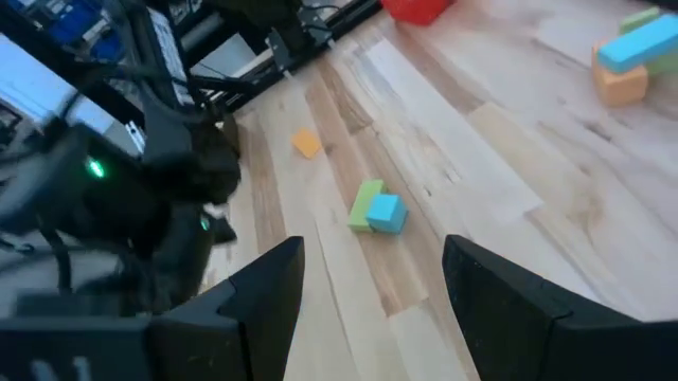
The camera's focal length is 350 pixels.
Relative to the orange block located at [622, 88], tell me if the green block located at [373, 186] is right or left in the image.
left
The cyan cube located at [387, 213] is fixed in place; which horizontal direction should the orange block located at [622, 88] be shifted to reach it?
left
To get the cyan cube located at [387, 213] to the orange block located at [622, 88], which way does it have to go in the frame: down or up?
up
